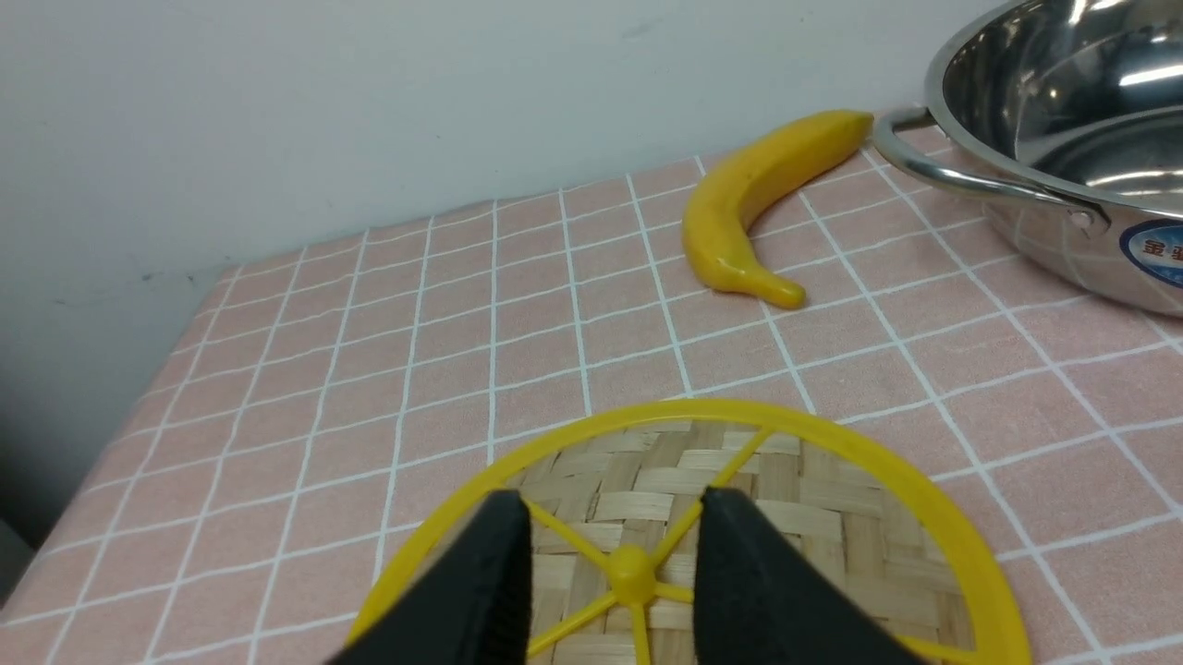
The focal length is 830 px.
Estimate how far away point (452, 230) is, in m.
0.53
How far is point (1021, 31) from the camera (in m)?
0.43
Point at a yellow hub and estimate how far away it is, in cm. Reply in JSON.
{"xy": [630, 564], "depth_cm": 25.7}
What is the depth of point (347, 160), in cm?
51.8
